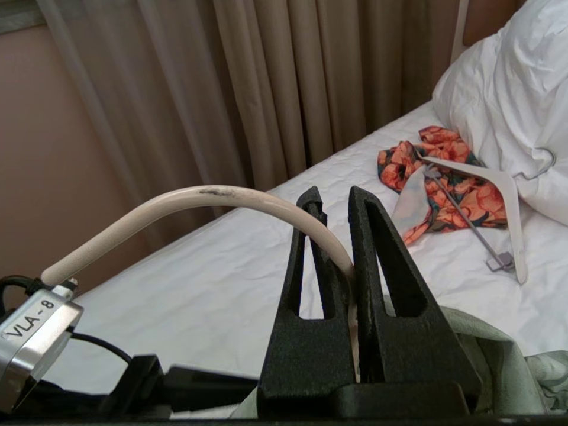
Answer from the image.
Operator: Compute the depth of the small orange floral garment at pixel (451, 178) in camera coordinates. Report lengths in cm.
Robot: The small orange floral garment at pixel (451, 178) sits about 96.0 cm away.
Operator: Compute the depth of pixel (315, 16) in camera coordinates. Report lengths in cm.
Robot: Somewhere near 165.9 cm.
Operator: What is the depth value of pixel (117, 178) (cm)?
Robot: Estimated at 164.4 cm.
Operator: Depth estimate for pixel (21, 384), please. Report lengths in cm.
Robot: Roughly 17.7 cm.
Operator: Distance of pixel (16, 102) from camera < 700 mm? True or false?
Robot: false
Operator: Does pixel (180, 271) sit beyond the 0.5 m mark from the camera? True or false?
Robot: true
